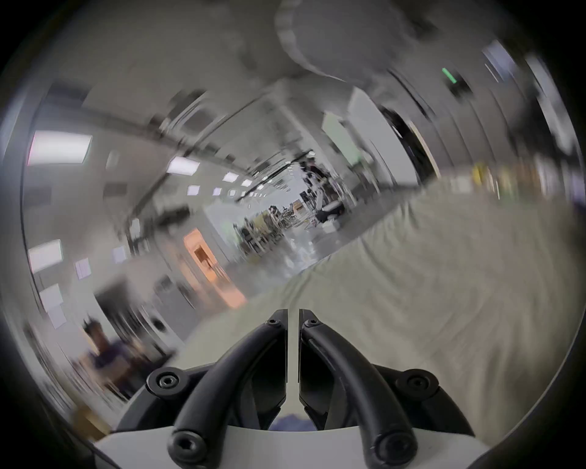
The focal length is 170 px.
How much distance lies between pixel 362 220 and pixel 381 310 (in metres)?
2.471

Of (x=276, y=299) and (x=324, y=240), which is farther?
(x=324, y=240)

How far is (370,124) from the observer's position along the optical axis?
8.293ft

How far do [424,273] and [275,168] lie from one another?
24.123 ft

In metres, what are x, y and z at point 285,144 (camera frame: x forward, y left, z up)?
(6.987, 0.353, 3.989)

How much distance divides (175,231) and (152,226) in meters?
1.093

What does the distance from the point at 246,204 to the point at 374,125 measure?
569.9 centimetres

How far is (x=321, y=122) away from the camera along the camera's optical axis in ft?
17.025

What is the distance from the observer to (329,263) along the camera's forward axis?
2.807 feet

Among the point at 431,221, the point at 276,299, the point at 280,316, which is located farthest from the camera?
the point at 276,299

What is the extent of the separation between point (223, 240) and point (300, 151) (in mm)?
5062

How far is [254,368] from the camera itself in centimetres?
5.9

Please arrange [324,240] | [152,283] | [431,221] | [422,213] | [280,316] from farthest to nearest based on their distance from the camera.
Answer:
[152,283], [324,240], [422,213], [431,221], [280,316]

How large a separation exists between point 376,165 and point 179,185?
7.191 metres

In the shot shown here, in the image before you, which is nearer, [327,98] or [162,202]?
[327,98]

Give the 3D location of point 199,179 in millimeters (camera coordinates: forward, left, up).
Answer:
(6491, 4012, 2386)

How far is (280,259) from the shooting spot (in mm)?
3739

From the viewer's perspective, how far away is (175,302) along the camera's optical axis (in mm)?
2027

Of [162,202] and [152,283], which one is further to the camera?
[162,202]

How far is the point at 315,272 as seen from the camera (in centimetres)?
87.2

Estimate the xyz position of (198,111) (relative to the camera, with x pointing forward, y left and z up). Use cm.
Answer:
(231.6, 171.6, 223.1)

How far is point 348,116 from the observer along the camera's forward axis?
10.032 ft

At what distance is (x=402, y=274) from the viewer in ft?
1.493
